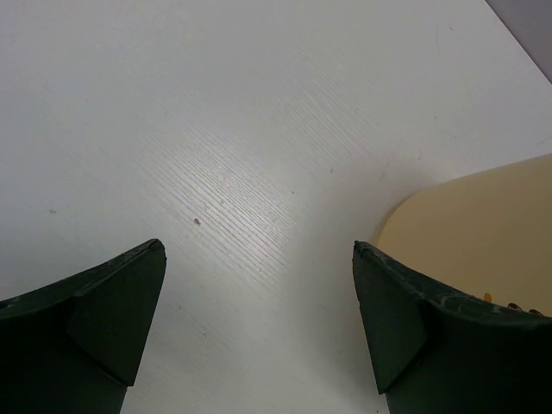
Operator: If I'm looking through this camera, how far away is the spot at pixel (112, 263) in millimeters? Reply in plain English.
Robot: The spot at pixel (112, 263) sits 111 mm from the camera.
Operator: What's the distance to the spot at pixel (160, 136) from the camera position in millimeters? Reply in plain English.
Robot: The distance between the lens and the spot at pixel (160, 136) is 313 mm.
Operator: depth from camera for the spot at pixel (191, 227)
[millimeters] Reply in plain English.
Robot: The spot at pixel (191, 227) appears at a camera distance of 314 mm.
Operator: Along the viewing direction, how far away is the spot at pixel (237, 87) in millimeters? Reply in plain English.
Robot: Measured from the camera, the spot at pixel (237, 87) is 340 mm away.
